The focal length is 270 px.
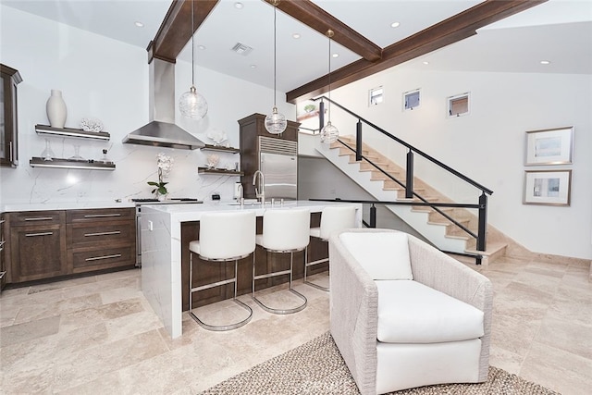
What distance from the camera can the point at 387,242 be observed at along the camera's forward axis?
7.11 feet

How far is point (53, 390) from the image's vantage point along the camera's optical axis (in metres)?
1.55

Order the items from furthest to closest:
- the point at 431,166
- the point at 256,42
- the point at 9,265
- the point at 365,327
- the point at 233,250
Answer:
the point at 431,166, the point at 256,42, the point at 9,265, the point at 233,250, the point at 365,327

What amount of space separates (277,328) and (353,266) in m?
1.05

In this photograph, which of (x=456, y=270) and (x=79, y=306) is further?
(x=79, y=306)

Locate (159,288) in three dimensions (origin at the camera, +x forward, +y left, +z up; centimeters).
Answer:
(242, 120, -80)

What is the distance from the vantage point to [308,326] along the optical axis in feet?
7.58

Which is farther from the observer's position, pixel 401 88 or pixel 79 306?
pixel 401 88

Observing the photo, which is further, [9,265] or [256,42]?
[256,42]

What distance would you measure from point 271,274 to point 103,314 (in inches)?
63.8

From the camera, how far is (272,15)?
3.48m

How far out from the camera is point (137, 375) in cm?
169

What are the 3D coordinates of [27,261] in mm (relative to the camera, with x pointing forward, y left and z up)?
(3139, 3072, -730)

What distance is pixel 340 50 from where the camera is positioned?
14.3 feet

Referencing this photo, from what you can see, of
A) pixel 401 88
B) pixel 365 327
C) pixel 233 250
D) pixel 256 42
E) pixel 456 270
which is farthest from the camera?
pixel 401 88

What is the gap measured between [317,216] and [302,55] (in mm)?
2744

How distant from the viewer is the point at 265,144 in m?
5.36

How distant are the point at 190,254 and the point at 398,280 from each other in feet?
6.02

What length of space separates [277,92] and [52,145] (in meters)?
4.15

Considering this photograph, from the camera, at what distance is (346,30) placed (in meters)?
3.75

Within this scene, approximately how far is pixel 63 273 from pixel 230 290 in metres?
2.22

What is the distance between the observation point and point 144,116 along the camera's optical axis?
14.6 feet

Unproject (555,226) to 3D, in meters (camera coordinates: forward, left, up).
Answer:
(4.41, -4.17, -0.46)
